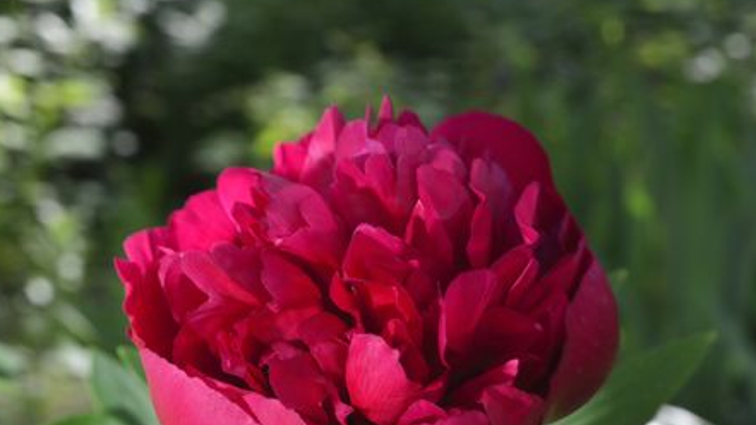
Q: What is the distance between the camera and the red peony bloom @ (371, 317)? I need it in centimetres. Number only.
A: 46.3
